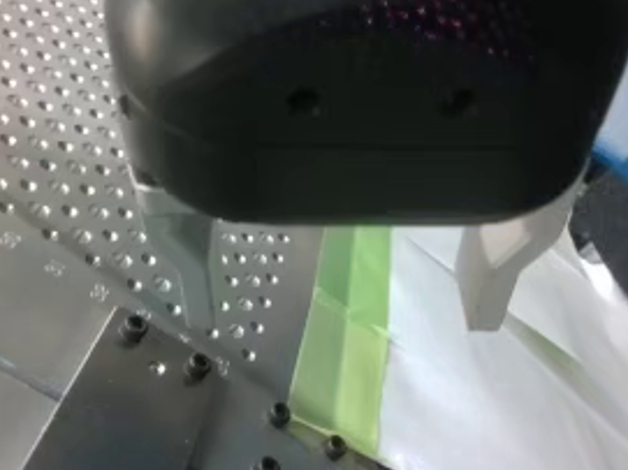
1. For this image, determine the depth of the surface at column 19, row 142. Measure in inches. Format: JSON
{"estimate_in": 12.6}
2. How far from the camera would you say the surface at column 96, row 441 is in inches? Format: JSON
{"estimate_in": 9.1}
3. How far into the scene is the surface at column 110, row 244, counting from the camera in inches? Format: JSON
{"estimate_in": 12.1}
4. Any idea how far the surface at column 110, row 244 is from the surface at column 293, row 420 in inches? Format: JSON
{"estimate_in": 4.4}
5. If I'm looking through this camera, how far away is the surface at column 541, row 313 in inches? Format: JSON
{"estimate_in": 22.6}
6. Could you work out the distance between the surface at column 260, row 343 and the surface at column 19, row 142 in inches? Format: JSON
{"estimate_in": 5.6}
